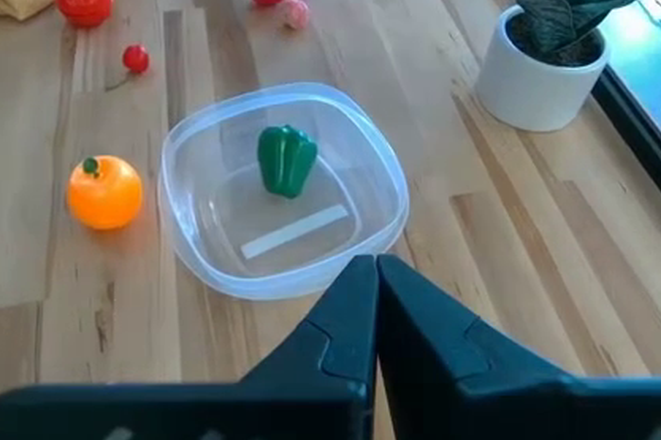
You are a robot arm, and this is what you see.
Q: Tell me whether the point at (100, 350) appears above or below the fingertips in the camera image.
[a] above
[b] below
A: b
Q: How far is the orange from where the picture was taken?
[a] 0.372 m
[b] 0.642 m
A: a
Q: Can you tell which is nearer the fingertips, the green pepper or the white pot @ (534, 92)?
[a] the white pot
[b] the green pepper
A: b
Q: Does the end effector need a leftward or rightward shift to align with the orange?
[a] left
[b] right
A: a
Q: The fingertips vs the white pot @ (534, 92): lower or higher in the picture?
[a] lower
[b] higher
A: a
